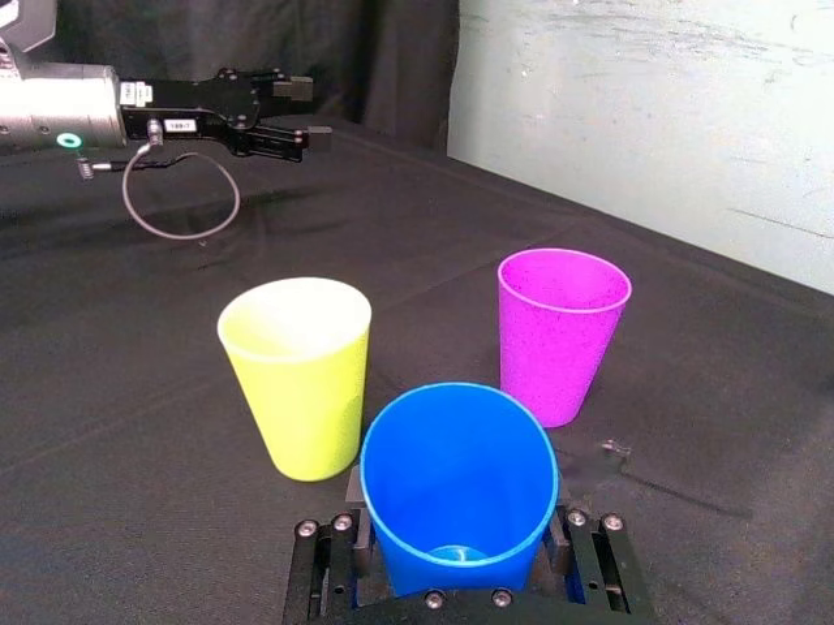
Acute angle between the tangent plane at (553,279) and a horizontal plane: 82°
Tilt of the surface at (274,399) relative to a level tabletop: 81°
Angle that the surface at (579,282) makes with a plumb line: 8°
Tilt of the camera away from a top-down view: 57°
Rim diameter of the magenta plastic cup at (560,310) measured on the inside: 0.063 meters
